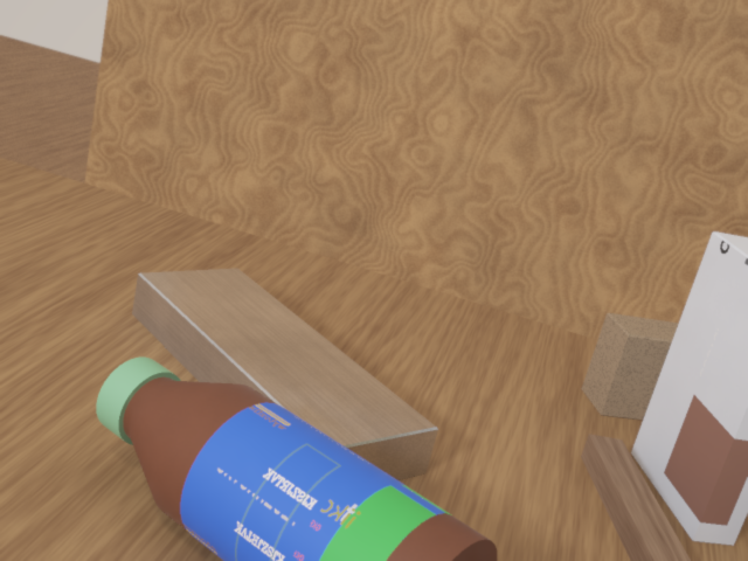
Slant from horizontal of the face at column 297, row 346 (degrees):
0
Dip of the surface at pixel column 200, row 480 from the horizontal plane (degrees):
72
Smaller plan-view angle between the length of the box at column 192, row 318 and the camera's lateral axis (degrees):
52
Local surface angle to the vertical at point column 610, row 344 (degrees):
0
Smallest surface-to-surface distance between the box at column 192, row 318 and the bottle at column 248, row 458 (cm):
1.6
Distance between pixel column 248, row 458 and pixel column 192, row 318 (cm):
15.1
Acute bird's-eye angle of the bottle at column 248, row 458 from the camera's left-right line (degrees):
39
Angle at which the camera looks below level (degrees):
20
